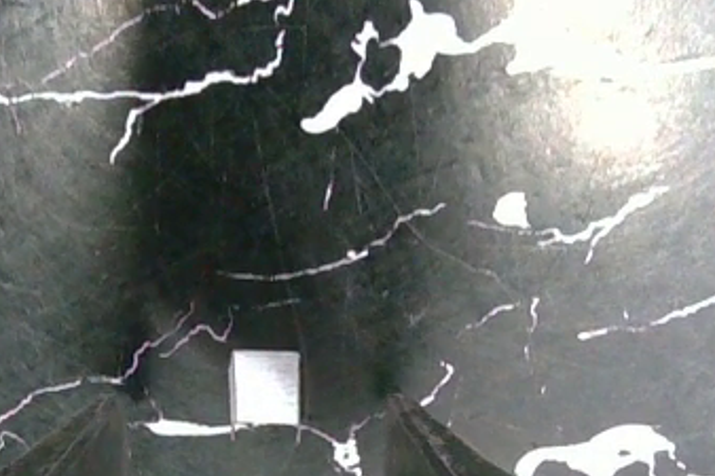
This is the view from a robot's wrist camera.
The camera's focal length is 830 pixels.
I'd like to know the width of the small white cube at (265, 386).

~0.5 inches.

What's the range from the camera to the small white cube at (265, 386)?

~6.1 inches.

